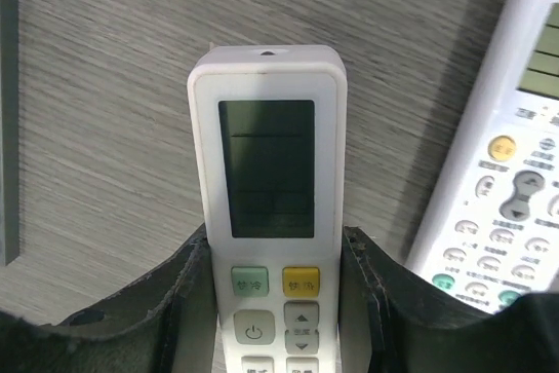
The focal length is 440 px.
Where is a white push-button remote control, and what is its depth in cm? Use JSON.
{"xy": [267, 91], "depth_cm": 9.9}
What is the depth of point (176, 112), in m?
0.171
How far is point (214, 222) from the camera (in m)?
0.116
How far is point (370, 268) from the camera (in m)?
0.104
